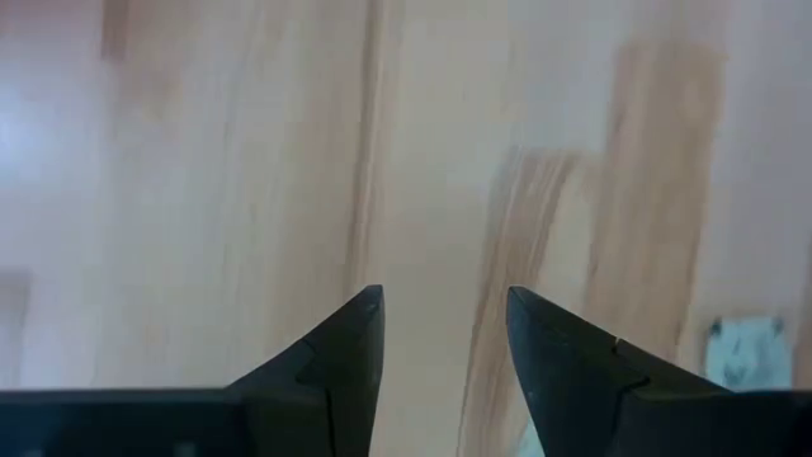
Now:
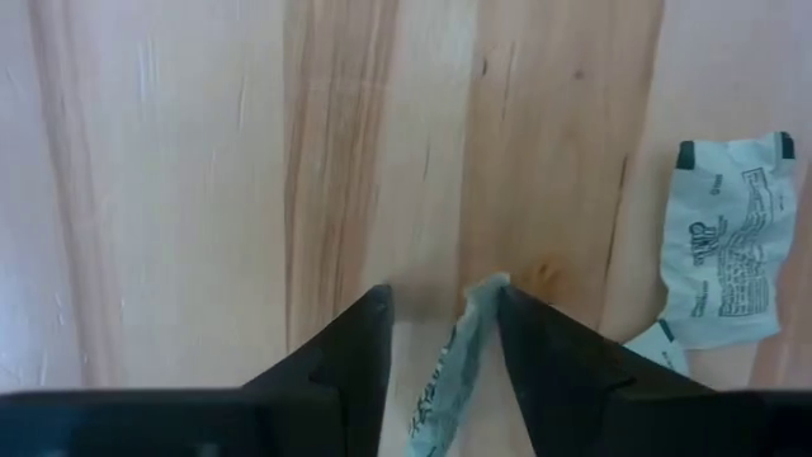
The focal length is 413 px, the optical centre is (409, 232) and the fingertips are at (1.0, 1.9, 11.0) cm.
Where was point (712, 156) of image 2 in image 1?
[733, 331]
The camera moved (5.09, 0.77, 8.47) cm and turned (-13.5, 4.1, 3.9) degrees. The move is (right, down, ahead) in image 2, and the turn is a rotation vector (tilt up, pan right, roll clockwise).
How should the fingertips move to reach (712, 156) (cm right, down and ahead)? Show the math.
Match in image 1: (733, 331)
Lens distortion: small
Corrected for the turn = (733, 331) rotated by (13.5, -4.1, -3.9) degrees = (684, 210)
Disparity in y = 210 - 156 = 54 px
Pixels from centre = 210 - 232 = -22 px
Depth = (focal length * move down - pixels from centre * move ahead) / disparity = (413 * 0.77 - (-22) * 8.47) / 54 = (318.01 - (-186.34)) / 54 = 504.35 / 54 = 9.3 cm
Right of the camera = (x - centre x) * depth / focal length = (712 - 409) * 9.3 / 413 = 6.8 cm
Down from the camera = (y - centre y) * depth / focal length = (156 - 232) * 9.3 / 413 = -1.7 cm
Offset = (right, down, depth) - fingertips = (6.8, -1.7, 9.3) - (1.0, 1.9, 11.0) = (5.8, -3.6, -1.7) cm
Between the fingers? no
